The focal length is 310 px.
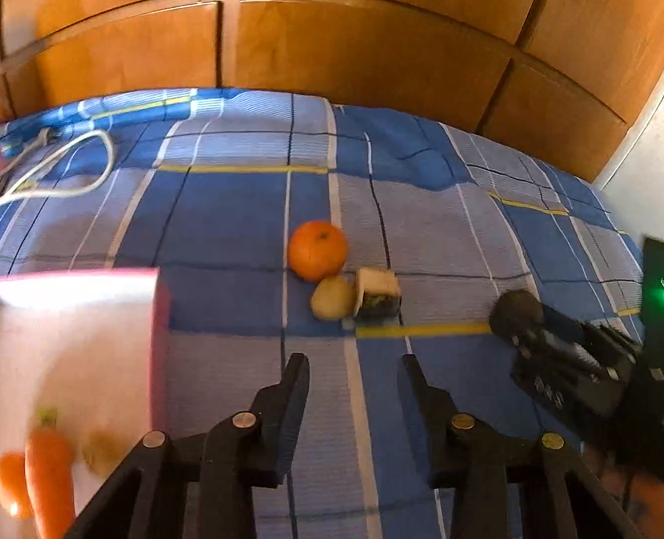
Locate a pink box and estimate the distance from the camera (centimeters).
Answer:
[159,333], 14.7 centimeters

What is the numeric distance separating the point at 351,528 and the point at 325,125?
0.339 m

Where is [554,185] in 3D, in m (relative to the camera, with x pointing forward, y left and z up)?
(0.366, -0.337, 0.134)

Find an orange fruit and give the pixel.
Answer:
[10,482]

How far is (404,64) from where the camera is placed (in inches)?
12.94

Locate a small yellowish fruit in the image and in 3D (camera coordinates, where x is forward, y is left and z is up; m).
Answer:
(331, 298), at (0.182, 0.000, -0.017)

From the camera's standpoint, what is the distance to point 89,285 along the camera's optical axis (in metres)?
0.150

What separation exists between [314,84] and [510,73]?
0.289 m

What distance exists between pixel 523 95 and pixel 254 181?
0.426m

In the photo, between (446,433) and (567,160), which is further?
(567,160)

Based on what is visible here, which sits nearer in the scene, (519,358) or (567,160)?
(519,358)

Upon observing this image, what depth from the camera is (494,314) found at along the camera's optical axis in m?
0.207

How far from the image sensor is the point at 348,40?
0.985 ft

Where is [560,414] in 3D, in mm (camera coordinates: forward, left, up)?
(108, -113, -72)

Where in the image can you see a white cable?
(62, 193)

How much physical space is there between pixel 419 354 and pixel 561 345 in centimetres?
12.2

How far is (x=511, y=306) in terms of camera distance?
0.199 meters

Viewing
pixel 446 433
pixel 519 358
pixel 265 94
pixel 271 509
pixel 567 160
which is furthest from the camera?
pixel 567 160

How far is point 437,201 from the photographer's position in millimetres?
285

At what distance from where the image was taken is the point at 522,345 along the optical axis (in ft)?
0.526

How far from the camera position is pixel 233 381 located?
159 millimetres

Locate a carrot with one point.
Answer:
(48,472)
